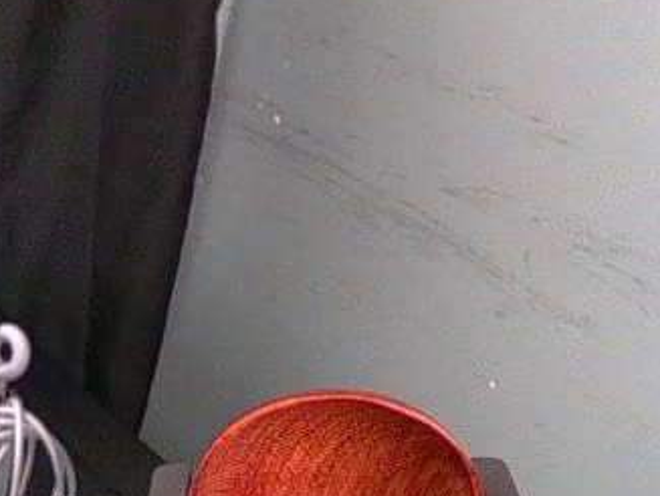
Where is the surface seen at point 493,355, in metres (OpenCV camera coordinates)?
(0.149, 0.098, 0.749)

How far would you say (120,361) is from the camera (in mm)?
990

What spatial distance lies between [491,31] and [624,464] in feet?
1.266

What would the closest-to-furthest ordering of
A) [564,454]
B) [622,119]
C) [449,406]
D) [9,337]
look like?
[9,337]
[622,119]
[564,454]
[449,406]

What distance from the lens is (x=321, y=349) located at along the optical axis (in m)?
0.870

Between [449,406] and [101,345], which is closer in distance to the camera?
[449,406]

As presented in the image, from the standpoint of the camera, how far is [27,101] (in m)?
0.818

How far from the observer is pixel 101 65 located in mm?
835

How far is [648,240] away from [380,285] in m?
0.262

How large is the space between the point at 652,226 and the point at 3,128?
0.638 metres

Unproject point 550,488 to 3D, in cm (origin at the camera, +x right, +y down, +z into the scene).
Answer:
(19.6, 21.6, 74.2)

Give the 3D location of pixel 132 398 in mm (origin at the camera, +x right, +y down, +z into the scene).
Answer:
(-257, 194, 1029)

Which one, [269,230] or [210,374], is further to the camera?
[210,374]

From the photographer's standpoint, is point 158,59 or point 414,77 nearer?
point 414,77

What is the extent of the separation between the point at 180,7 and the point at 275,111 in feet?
0.493

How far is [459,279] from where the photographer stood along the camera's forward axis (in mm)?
756

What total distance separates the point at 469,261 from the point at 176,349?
434mm

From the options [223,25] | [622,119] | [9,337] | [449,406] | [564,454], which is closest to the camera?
[9,337]

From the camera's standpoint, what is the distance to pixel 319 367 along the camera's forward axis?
0.874 m

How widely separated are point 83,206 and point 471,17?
0.489 m

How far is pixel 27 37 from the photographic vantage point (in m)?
0.782

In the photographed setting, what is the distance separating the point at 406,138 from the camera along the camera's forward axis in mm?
760

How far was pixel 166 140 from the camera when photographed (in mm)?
873
